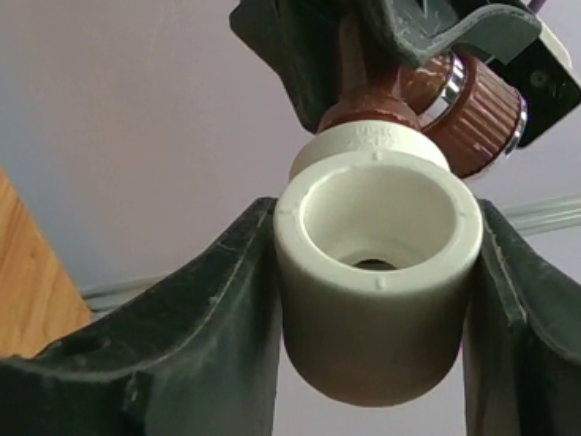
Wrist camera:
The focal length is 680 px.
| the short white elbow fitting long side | 54 mm |
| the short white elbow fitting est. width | 33 mm |
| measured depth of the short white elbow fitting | 131 mm |
